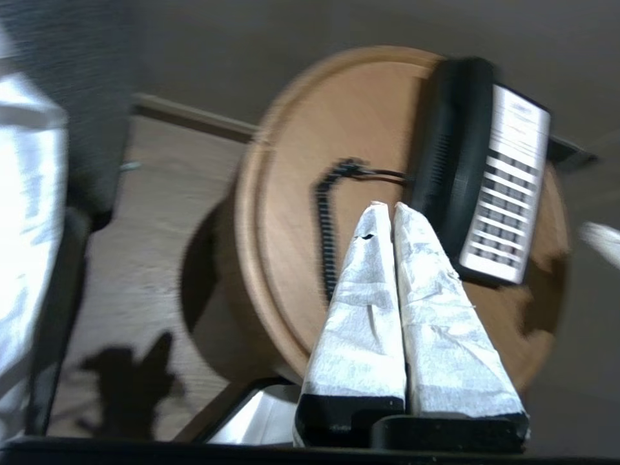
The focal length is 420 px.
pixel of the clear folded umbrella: not in the image
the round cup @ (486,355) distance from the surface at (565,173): no round cup in view
range the surface at (314,217) to the surface at (372,141): 11.4 centimetres
camera proximity the surface at (529,317) vs the surface at (617,89): the surface at (529,317)
